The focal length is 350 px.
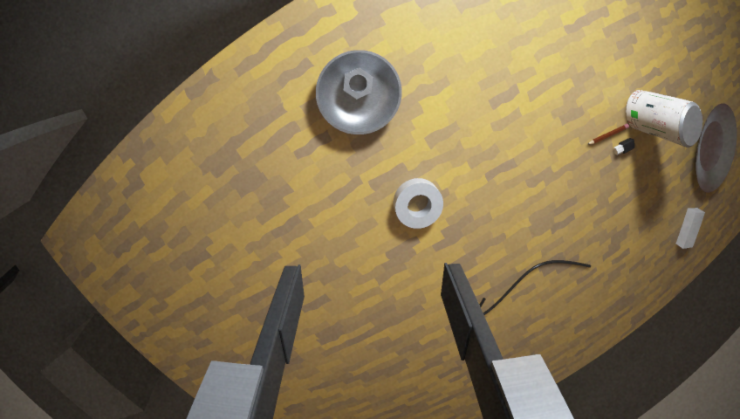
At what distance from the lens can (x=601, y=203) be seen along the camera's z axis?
495 mm

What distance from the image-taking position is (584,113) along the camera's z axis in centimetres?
43.1

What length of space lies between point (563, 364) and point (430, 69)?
0.699m

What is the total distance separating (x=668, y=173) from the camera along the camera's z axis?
486 millimetres

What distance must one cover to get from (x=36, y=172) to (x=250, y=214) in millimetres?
1468

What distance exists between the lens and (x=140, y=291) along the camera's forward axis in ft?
1.594

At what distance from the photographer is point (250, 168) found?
16.76 inches

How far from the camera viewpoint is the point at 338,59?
1.199ft

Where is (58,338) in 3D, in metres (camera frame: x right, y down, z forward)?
(-2.147, 0.886, 1.572)

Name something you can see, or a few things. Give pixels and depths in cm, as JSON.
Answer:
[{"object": "nut", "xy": [367, 83], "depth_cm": 37.7}, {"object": "pencil", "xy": [609, 133], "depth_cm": 43.9}, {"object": "can", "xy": [665, 117], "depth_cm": 34.7}, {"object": "plate", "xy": [716, 147], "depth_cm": 47.1}, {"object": "bowl", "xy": [363, 107], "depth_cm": 40.5}]

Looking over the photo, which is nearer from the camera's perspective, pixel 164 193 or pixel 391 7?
pixel 391 7

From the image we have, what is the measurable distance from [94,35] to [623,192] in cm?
178.8

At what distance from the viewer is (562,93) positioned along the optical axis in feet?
1.370

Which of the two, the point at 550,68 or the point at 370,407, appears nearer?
the point at 550,68

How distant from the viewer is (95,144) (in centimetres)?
115.8

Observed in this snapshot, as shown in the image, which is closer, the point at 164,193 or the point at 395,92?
the point at 395,92

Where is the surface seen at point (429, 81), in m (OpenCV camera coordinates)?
(0.074, -0.157, 0.402)

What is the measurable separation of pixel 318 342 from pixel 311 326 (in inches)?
1.51
